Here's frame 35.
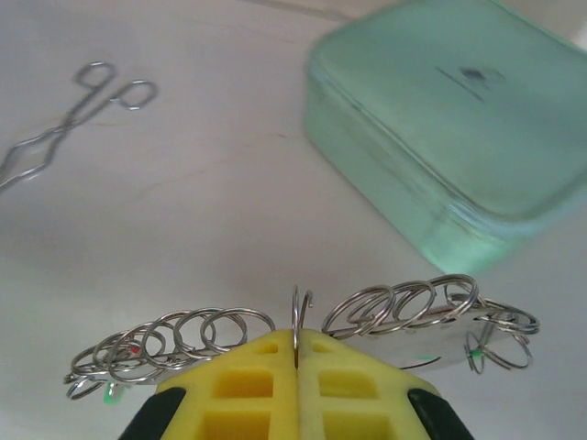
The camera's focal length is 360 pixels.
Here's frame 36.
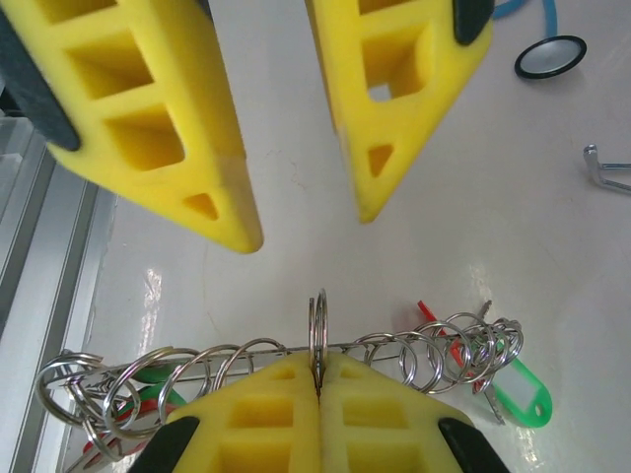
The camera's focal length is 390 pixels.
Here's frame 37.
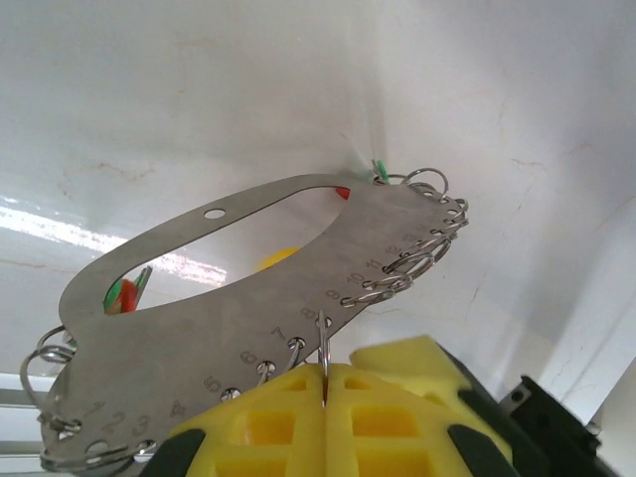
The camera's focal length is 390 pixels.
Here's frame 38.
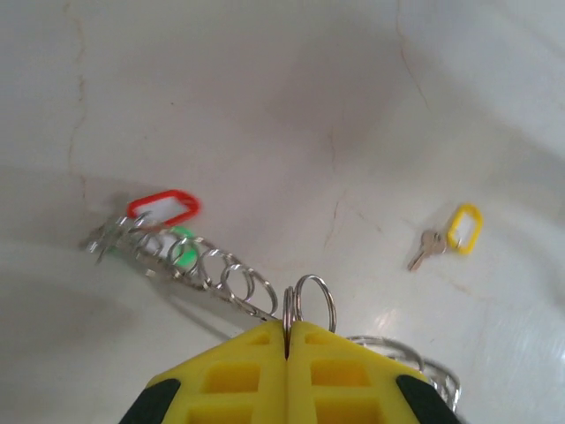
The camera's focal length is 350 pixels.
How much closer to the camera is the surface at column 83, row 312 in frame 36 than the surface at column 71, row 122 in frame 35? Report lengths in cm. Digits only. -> 21.2
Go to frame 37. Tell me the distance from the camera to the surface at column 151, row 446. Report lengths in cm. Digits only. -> 8.4
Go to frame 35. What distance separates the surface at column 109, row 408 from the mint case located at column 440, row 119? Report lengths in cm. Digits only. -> 34.0
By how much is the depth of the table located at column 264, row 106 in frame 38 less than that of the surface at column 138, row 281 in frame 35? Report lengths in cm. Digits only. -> 7.0
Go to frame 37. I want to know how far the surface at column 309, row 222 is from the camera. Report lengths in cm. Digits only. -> 21.7
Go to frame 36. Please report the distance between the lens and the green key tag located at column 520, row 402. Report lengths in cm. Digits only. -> 17.5
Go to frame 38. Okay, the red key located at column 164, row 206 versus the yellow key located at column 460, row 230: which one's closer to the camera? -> red key
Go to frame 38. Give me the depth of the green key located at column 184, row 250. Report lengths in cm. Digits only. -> 19.9
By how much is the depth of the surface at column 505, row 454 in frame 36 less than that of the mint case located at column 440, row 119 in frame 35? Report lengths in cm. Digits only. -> 11.9
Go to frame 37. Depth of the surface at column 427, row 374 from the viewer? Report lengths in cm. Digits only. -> 13.4
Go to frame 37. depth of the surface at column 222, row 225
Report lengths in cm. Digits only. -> 19.4
